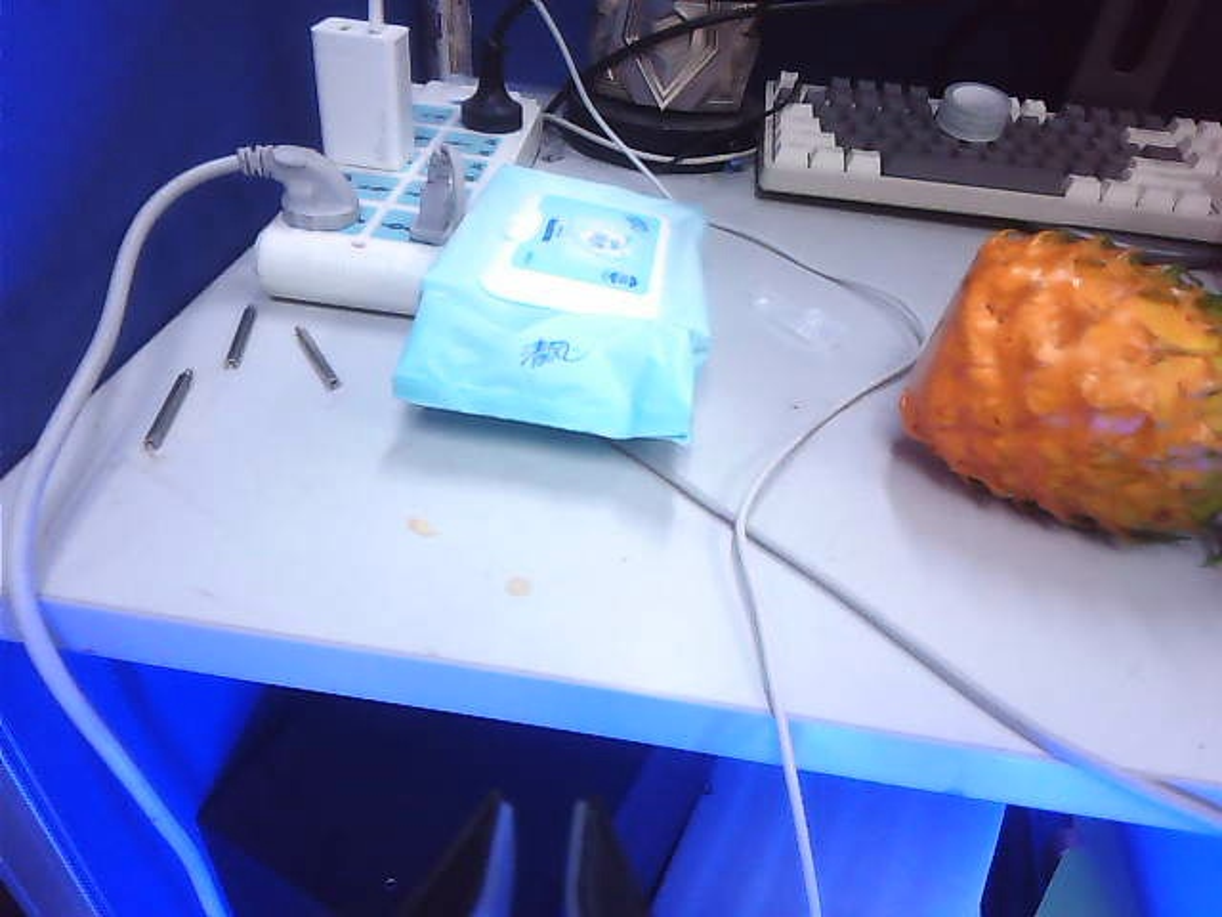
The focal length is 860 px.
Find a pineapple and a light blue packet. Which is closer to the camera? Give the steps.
Pineapple: pixel (1079, 392), depth ≈ 30.4 cm
Light blue packet: pixel (564, 308), depth ≈ 35.6 cm
Compare the depths: 30.4 < 35.6
Closer: pineapple
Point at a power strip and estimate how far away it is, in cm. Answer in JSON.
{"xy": [365, 230], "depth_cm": 43.5}
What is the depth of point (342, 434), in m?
0.367
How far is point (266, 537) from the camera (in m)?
0.316
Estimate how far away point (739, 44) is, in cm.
62.7
